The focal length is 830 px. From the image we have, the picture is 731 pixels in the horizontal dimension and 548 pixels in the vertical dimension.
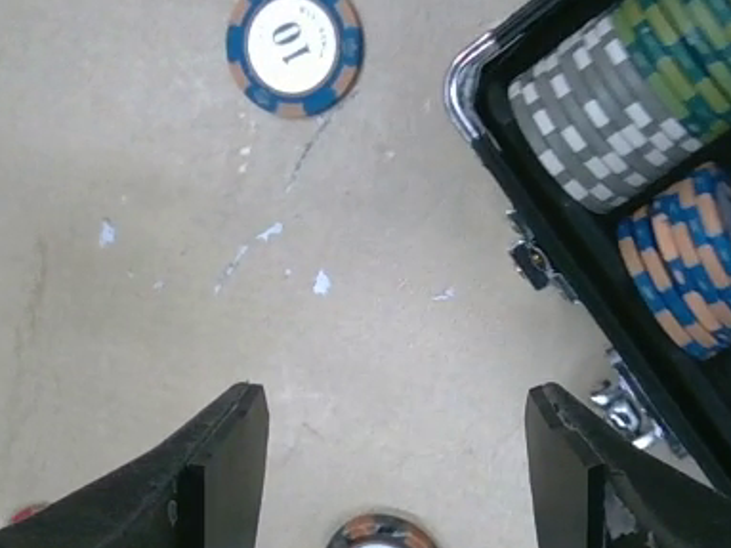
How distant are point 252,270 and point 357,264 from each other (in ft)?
0.11

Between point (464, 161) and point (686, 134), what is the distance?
0.225ft

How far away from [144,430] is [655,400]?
0.16 m

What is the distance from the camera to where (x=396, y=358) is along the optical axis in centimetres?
25.0

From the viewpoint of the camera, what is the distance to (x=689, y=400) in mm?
196

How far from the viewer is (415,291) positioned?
24.5cm

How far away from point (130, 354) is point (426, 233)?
0.10 metres

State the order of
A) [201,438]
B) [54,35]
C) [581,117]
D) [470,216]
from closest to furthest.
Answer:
1. [201,438]
2. [581,117]
3. [470,216]
4. [54,35]

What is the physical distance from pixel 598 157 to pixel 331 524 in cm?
14.8

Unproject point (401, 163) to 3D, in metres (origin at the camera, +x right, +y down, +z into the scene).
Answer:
(0.011, -0.032, 0.240)

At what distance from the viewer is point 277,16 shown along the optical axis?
24.0 cm

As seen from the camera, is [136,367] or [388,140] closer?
[388,140]

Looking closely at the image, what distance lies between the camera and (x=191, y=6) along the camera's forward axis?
24.7 centimetres

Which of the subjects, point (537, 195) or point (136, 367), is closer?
point (537, 195)

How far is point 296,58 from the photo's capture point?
24.0 centimetres

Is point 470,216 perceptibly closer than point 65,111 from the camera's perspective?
Yes

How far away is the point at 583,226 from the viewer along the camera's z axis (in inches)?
7.51

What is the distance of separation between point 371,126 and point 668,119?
0.09 meters

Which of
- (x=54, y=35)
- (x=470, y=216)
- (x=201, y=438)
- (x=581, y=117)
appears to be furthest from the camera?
(x=54, y=35)

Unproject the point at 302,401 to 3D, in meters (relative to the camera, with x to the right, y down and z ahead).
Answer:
(-0.019, 0.040, 0.259)

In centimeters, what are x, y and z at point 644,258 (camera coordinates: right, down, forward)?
(6.4, -0.3, 18.7)

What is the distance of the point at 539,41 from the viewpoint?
195mm

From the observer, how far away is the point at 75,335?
274 millimetres
